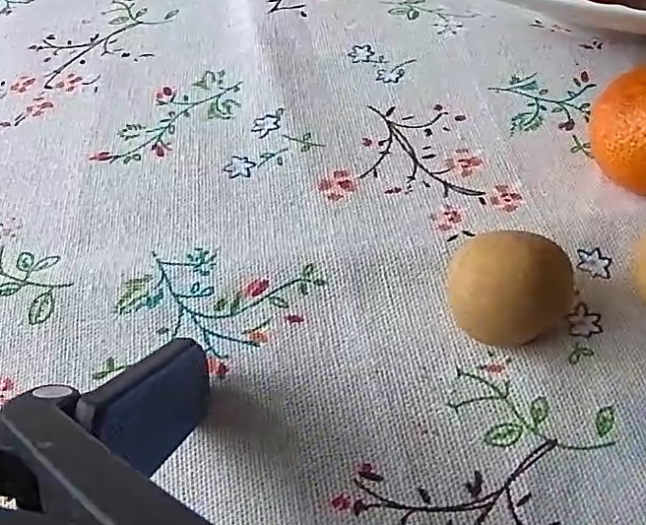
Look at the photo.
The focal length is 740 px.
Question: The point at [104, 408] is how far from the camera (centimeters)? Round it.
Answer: 11 cm

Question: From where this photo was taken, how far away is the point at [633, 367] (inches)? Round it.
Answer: 6 in

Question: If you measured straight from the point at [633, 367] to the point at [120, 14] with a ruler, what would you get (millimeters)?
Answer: 228 mm

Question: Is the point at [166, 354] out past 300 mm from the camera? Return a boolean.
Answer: false

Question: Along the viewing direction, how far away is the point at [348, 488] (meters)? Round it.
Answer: 0.14 m

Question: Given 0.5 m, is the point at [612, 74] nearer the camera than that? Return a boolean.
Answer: true

